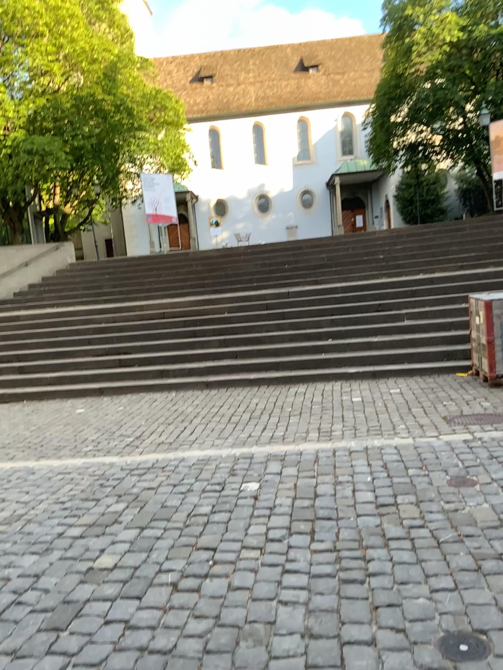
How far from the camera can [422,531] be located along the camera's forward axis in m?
2.97

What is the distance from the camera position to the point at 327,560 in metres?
2.73

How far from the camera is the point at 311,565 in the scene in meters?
2.69

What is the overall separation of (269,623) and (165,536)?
113 centimetres

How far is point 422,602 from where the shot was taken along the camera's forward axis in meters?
2.27

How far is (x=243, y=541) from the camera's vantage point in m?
3.02

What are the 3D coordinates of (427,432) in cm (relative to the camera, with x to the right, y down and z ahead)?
(153, 91, 484)

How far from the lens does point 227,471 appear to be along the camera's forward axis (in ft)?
14.4

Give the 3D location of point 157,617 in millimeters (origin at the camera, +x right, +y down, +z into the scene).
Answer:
(-393, 1223, 2346)

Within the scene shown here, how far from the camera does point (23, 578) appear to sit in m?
2.83

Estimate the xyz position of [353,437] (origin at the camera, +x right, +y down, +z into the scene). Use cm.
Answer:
(91, 97, 491)

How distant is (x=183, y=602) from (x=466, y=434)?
3069 mm

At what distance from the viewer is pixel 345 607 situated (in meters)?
2.29

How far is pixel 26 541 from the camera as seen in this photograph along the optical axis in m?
3.31

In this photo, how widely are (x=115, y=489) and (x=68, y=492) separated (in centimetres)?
36
